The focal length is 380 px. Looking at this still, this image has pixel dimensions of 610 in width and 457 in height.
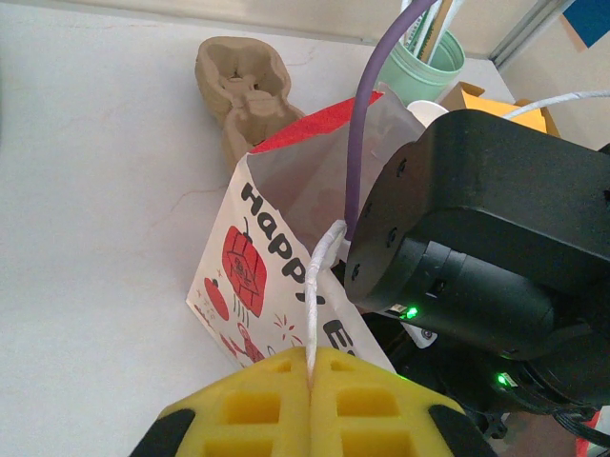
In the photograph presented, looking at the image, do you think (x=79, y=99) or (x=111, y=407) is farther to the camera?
(x=79, y=99)

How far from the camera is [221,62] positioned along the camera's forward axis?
46.9 cm

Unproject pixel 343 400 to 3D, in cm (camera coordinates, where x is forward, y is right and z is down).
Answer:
(7.1, 0.7, 3.3)

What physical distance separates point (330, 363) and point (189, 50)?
568mm

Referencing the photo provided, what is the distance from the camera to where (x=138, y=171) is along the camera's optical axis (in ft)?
1.414

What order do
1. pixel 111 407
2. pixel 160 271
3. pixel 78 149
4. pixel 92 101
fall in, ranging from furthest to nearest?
pixel 92 101
pixel 78 149
pixel 160 271
pixel 111 407

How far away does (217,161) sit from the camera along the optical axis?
0.473 m

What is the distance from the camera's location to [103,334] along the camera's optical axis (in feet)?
1.139

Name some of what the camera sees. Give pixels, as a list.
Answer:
- paper bag [246,263]

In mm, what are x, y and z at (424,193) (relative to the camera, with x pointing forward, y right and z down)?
(93, 30, -9)

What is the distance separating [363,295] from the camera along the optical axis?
0.376 ft

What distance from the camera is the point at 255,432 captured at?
0.192 feet

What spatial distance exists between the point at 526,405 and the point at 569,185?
0.349ft

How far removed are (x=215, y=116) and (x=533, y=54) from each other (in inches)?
29.38

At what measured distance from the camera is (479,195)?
0.282 ft

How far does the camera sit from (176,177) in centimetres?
44.4

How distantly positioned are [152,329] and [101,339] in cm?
4.5

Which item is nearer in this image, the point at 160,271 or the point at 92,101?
the point at 160,271
